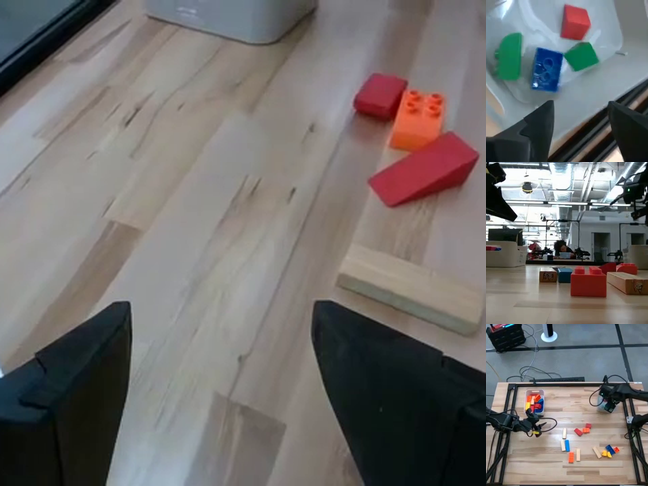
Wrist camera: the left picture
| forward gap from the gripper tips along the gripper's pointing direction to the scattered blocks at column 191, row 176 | 24.1 cm |
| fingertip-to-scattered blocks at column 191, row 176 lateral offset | left: 0.3 cm |
